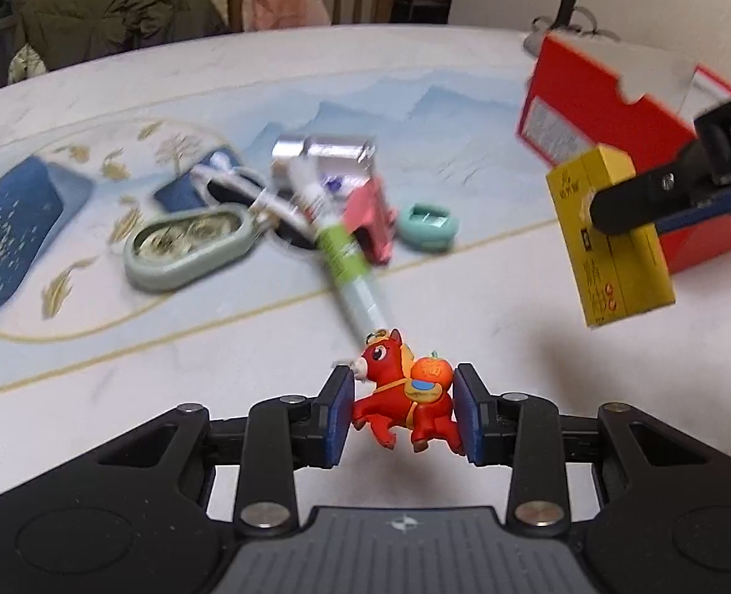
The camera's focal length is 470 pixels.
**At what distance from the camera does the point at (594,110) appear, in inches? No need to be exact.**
around 13 inches

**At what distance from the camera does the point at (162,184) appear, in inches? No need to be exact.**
around 12 inches

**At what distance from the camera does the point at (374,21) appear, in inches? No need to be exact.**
around 44 inches

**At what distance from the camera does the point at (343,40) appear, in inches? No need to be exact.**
around 22 inches

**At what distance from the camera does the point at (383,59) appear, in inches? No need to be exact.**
around 21 inches

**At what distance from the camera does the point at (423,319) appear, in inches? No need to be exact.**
around 10 inches

